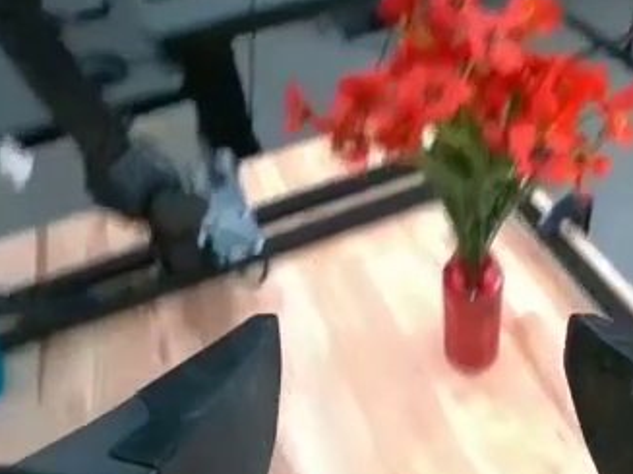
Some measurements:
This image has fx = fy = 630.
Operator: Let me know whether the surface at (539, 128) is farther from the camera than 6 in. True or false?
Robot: True.
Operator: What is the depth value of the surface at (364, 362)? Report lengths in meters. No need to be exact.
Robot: Roughly 0.61 m.
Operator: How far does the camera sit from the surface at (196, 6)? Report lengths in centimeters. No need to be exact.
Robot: 88 cm.
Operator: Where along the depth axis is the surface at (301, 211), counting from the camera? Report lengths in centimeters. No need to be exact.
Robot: Around 76 cm.
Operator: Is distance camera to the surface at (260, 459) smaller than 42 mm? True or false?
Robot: False.
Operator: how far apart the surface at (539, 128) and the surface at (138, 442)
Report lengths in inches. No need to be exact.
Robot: Close to 11 in.
